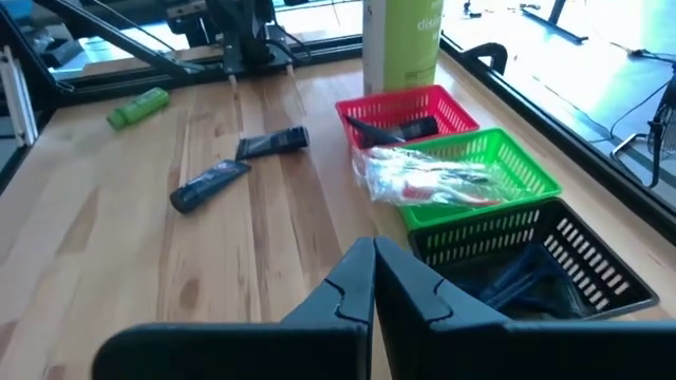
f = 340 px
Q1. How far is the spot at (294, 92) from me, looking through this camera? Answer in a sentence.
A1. The spot at (294, 92) appears at a camera distance of 59.1 centimetres.

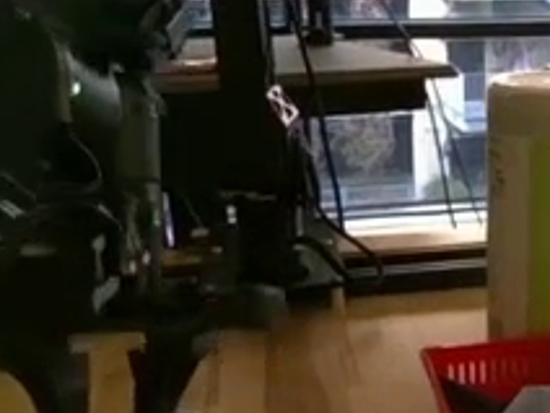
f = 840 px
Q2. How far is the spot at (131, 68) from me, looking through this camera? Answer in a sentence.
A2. The spot at (131, 68) appears at a camera distance of 46.9 centimetres.

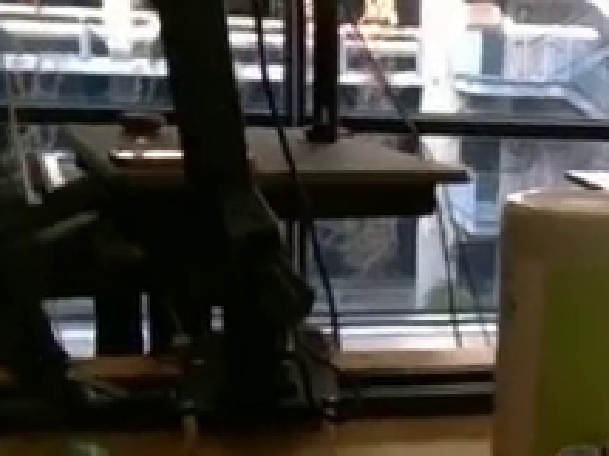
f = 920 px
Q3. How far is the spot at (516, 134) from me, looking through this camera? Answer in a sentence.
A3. The spot at (516, 134) appears at a camera distance of 350.0 centimetres.

